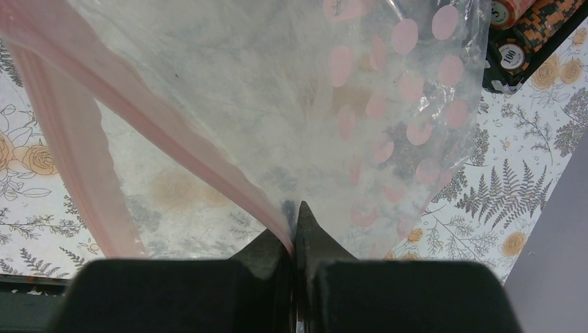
The spot at pixel (487, 207) is at a depth of 396 mm.
The scene depth at the spot at pixel (211, 237) is 310 mm.
Looking through the camera, the spot at pixel (557, 32) is about 299 mm away.
The spot at pixel (459, 35) appears at a camera distance of 302 mm.
The spot at pixel (524, 24) appears at a camera distance of 285 mm.
